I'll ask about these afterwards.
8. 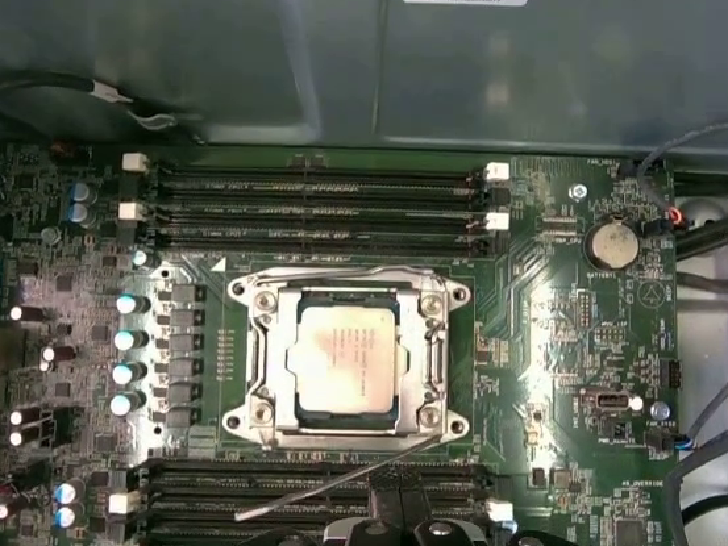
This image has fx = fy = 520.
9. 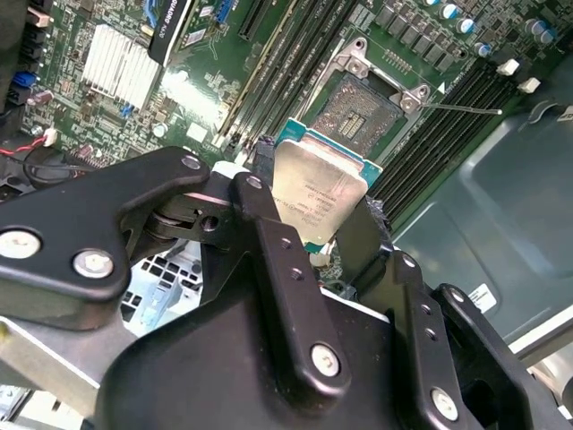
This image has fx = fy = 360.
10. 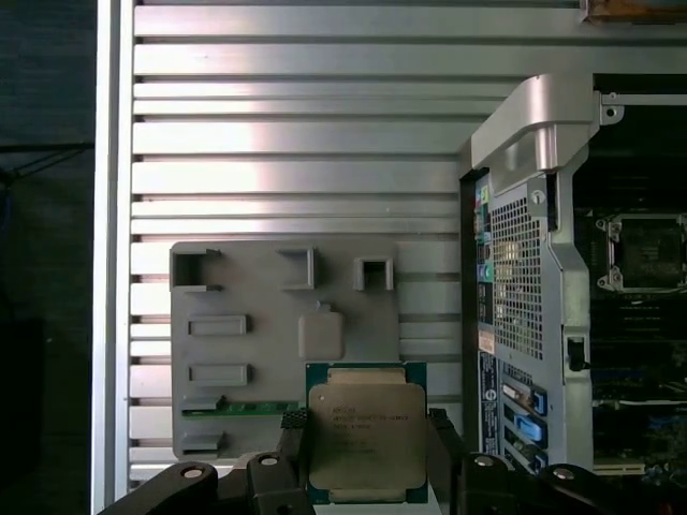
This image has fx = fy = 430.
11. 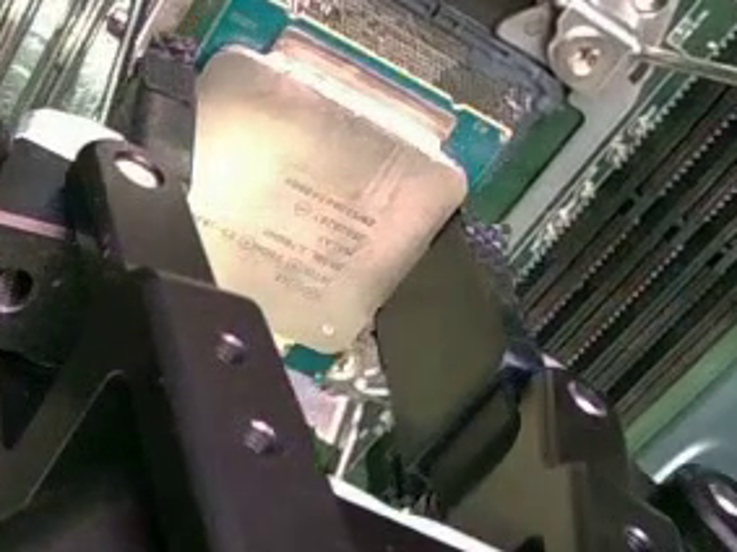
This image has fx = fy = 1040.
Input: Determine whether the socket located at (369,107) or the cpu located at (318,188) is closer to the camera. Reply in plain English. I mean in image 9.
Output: The cpu, I think.
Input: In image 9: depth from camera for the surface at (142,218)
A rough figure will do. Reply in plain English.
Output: I'd estimate 9 centimetres.
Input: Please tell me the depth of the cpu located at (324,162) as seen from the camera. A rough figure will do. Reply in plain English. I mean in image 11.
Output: That's 15 centimetres.
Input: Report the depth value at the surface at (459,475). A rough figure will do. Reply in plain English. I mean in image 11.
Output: The camera is 13 centimetres from the surface at (459,475).
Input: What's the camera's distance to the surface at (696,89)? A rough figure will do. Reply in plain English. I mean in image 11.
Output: Depth: 18 centimetres.
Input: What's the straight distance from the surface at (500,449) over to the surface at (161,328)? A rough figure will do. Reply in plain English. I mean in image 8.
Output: About 15 centimetres.
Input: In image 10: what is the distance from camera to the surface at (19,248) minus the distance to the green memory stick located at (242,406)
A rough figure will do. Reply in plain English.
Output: Roughly 85 centimetres farther from the camera.
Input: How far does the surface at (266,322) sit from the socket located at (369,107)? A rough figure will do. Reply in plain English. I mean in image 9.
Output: Roughly 22 centimetres.
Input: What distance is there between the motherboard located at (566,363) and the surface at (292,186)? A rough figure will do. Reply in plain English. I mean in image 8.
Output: About 14 centimetres apart.
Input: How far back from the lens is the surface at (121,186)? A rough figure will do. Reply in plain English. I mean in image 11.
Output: About 10 centimetres from the camera.
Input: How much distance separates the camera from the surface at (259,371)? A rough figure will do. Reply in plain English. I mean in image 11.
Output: Somewhere near 8 centimetres.
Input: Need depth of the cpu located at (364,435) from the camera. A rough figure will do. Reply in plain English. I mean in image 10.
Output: Approximately 15 centimetres.
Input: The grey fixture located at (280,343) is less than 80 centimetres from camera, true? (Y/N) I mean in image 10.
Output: Y.
